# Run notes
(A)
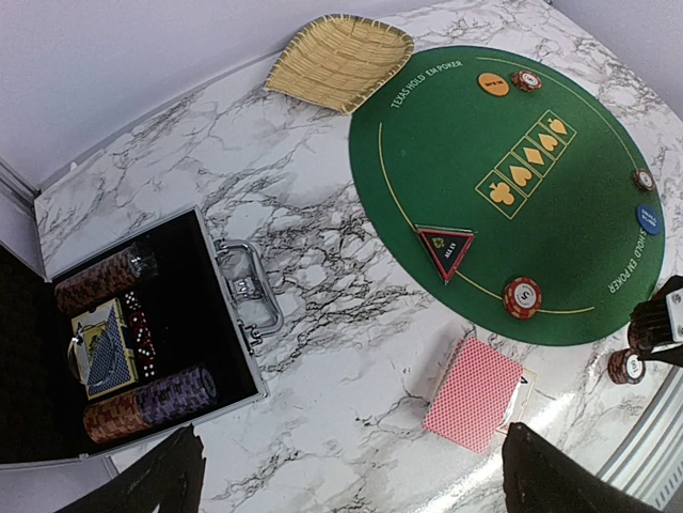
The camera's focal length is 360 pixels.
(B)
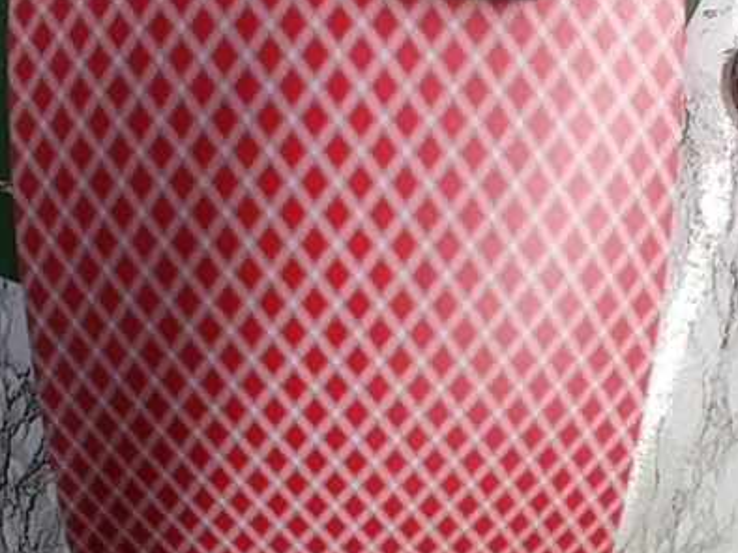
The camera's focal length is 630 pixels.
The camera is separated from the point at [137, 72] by 4.9 centimetres.
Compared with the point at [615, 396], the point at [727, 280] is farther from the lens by 14.0 centimetres.
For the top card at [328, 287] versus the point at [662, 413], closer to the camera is the top card at [328, 287].
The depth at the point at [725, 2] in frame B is 19.0 centimetres.
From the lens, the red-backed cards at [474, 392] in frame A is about 28.6 centimetres away.
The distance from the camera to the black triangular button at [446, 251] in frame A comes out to 36.3 centimetres.
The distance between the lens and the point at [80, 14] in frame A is 27.0 centimetres.
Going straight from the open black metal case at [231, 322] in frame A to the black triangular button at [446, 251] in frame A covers 22.3 centimetres.
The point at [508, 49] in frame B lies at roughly 4.9 centimetres from the camera.
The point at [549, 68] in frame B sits 4.9 centimetres from the camera.
